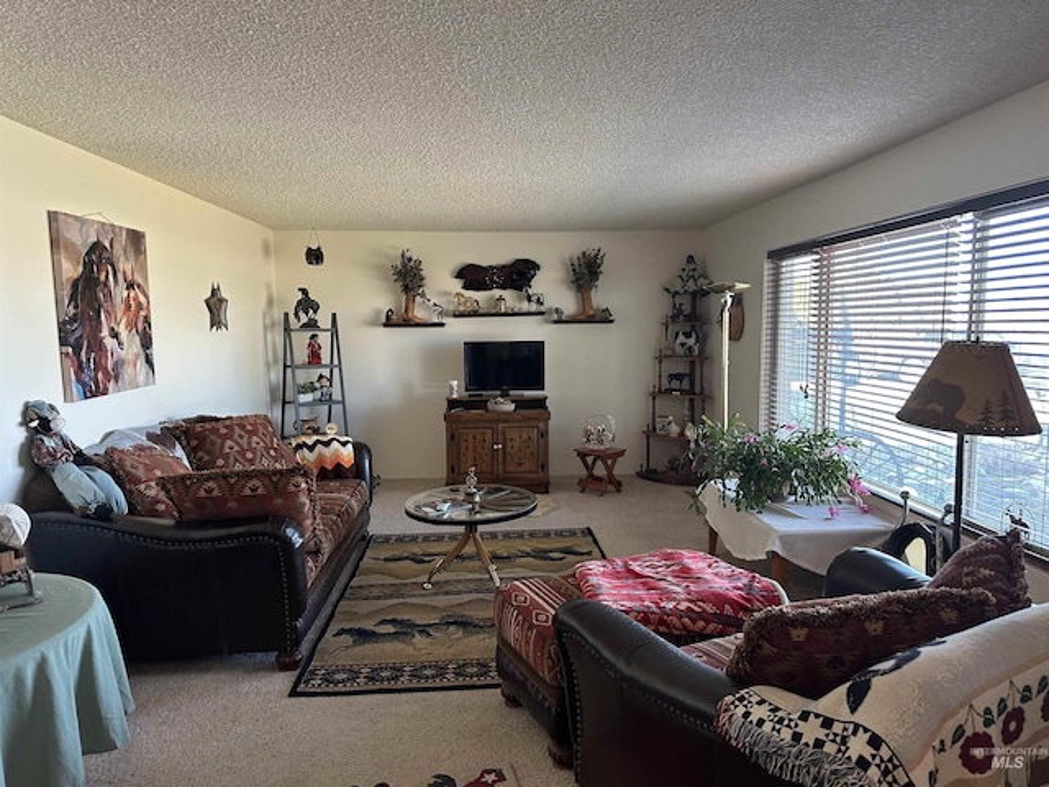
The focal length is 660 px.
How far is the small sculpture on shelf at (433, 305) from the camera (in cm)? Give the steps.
Edge pixels: (423, 289), (442, 322)
Physical span ≈ 36.0 cm
Apparent span = sqrt((442 - 423)^2 + (322 - 289)^2) = 38 px
Depth = focal length * physical span / apparent span = 660 * 36.0 / 38 = 625.3 cm
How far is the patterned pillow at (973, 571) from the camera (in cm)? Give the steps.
Edge pixels: (927, 585), (1028, 585)
Physical span ≈ 24.7 cm
Apparent span = 1028 - 927 = 101 px
Depth = focal length * physical span / apparent span = 660 * 24.7 / 101 = 161.4 cm
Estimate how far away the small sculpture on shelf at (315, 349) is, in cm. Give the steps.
Edge pixels: (314, 333), (314, 365)
Physical span ≈ 29.4 cm
Apparent span = 365 - 333 = 32 px
Depth = focal length * physical span / apparent span = 660 * 29.4 / 32 = 606.4 cm
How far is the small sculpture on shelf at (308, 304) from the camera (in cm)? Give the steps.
Edge pixels: (306, 287), (301, 327)
Physical span ≈ 36.1 cm
Apparent span = sqrt((306 - 301)^2 + (327 - 287)^2) = 40 px
Depth = focal length * physical span / apparent span = 660 * 36.1 / 40 = 595.6 cm
